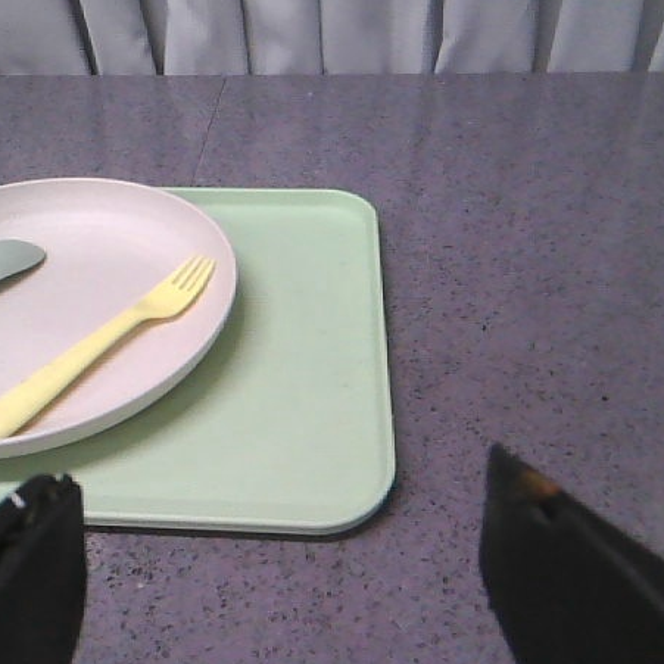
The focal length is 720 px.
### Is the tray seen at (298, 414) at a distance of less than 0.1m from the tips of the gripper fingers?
Nope

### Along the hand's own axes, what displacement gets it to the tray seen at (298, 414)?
Right by 0.01m, down by 0.09m, forward by 0.21m

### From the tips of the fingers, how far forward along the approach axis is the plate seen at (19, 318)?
Approximately 0.28m

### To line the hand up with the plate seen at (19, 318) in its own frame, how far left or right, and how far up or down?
Left by 0.14m, down by 0.07m

